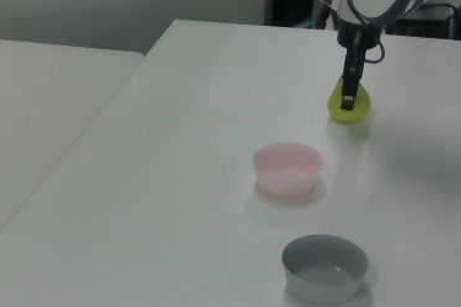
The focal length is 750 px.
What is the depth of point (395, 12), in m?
1.134
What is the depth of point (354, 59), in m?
1.341
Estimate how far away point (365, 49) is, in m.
1.325
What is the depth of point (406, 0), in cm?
111.3
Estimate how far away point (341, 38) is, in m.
1.335
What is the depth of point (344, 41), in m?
1.328
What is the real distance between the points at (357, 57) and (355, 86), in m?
0.052
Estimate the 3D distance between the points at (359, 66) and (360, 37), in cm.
6.0
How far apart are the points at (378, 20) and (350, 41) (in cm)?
16.5
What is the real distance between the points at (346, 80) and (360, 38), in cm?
7.5
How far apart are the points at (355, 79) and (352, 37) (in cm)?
7.3
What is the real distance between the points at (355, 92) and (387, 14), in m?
0.231
